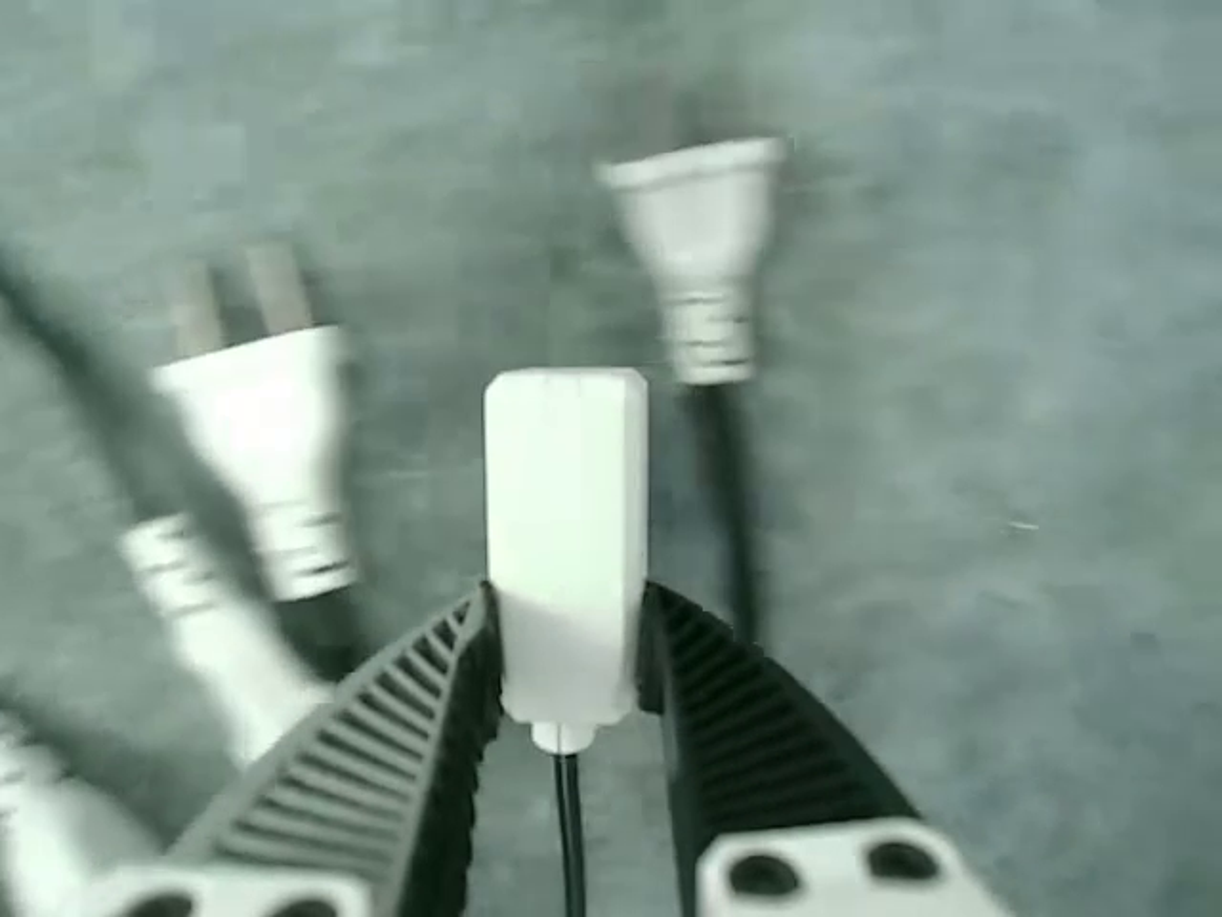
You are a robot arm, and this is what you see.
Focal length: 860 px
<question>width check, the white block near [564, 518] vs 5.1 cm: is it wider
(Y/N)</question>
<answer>N</answer>
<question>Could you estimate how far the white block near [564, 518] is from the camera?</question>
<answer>The camera is 11.8 cm from the white block near [564, 518].</answer>
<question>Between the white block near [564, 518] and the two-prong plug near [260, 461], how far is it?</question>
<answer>That's roughly 4.8 cm.</answer>
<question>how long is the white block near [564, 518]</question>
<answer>Maybe 5.5 cm.</answer>
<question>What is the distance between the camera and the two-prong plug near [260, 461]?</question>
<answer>I'd say 13.0 cm.</answer>
